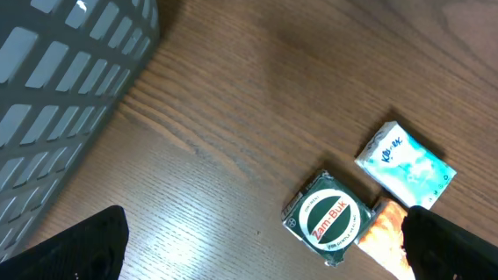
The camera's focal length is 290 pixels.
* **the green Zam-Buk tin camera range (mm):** 261
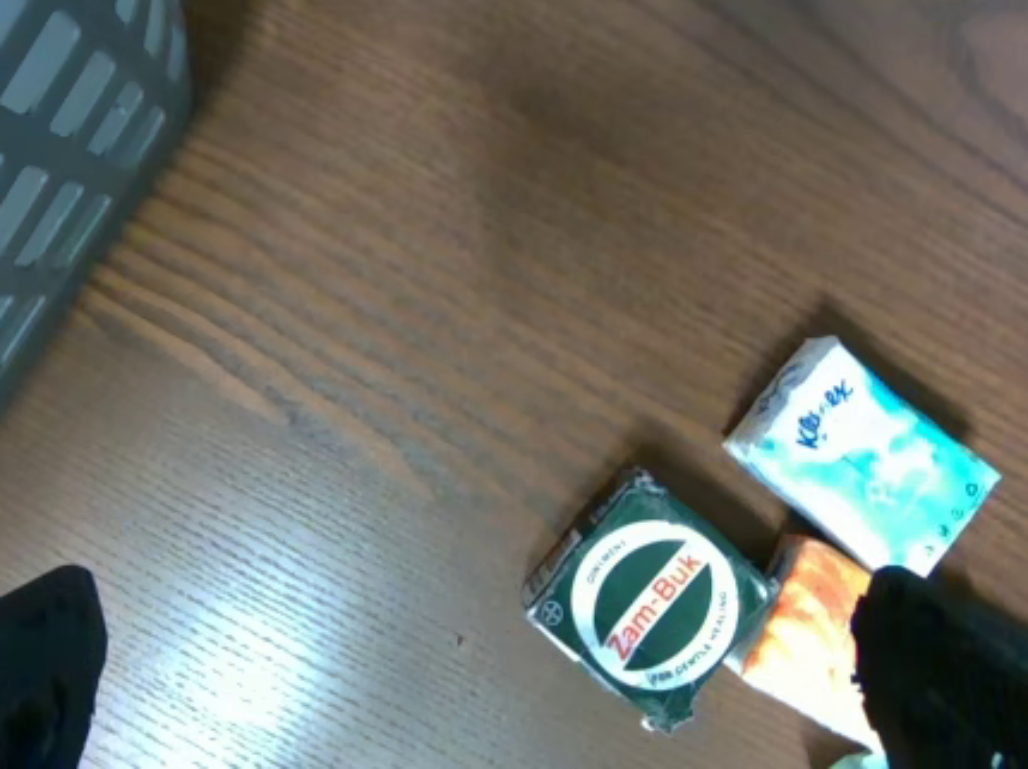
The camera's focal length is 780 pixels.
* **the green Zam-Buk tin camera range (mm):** 260
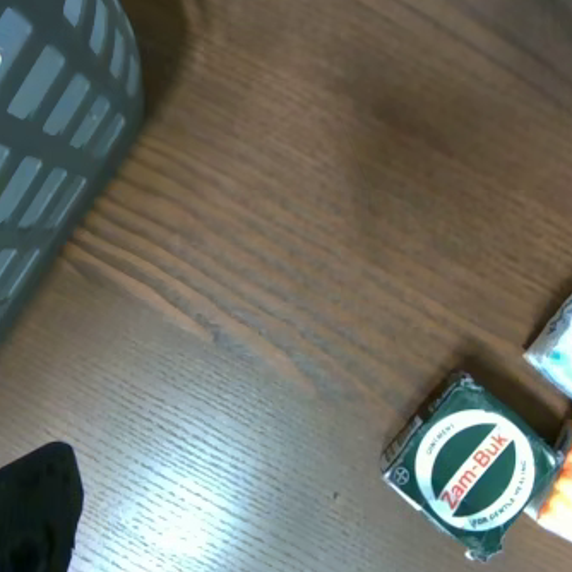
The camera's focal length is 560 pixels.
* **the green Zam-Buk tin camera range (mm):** 261
